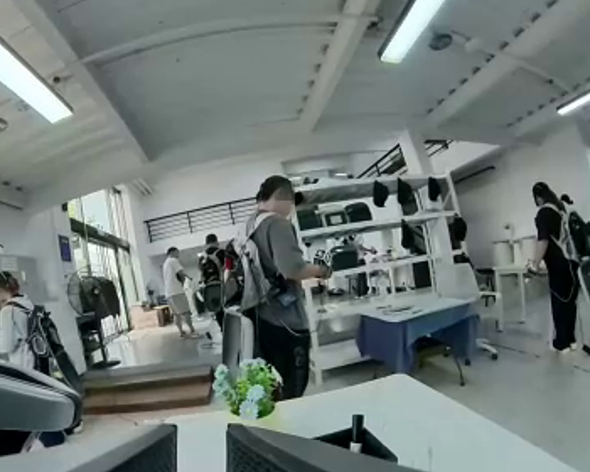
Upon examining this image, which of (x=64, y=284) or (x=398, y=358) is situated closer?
(x=398, y=358)

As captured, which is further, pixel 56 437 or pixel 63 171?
pixel 63 171

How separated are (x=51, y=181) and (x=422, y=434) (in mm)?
3984

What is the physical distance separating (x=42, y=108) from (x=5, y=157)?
1.339m

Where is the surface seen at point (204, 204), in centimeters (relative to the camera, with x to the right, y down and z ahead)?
(-164.2, -63.7, 466.5)

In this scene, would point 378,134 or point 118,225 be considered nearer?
point 378,134

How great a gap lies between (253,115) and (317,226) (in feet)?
4.838

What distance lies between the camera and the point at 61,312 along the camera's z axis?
6.943 ft

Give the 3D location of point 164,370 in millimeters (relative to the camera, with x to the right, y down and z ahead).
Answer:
(-1427, 1515, 2343)

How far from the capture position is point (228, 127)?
9.818ft

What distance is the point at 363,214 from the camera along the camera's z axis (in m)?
2.856

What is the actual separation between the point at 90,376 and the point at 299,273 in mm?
2912

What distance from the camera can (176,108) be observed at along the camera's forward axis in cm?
233.5

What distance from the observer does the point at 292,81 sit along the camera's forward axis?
2564mm

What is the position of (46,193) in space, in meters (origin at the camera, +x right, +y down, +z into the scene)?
(-3.090, -0.799, 2.336)

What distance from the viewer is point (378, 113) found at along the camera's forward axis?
3.543 metres

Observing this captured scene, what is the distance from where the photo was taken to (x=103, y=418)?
1472 mm

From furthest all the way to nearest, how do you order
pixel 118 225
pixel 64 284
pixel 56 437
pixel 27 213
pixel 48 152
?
pixel 118 225
pixel 64 284
pixel 27 213
pixel 48 152
pixel 56 437

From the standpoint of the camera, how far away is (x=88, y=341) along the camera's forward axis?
2.700 metres

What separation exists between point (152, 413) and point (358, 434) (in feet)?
7.582

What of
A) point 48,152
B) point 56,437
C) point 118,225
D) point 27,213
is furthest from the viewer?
point 118,225

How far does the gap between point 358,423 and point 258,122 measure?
327.3 cm

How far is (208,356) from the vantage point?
2.829 m
